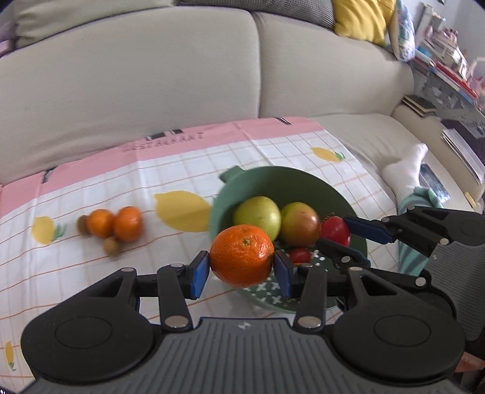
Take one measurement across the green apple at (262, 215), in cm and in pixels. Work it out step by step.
True span ≈ 6.1 cm
Endpoints: (238, 206), (281, 223)
Apparent span = √((281 − 238)² + (223 − 206)²) = 46 px
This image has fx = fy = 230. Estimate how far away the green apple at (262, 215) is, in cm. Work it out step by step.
Depth = focal length × true span ÷ apparent span = 230 × 6.1 ÷ 46 = 30.5 cm
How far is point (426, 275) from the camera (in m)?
0.10
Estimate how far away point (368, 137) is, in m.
0.60
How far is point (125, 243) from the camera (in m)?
0.29
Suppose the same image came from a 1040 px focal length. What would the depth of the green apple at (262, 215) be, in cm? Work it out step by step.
Depth = focal length × true span ÷ apparent span = 1040 × 6.1 ÷ 46 = 137.9 cm
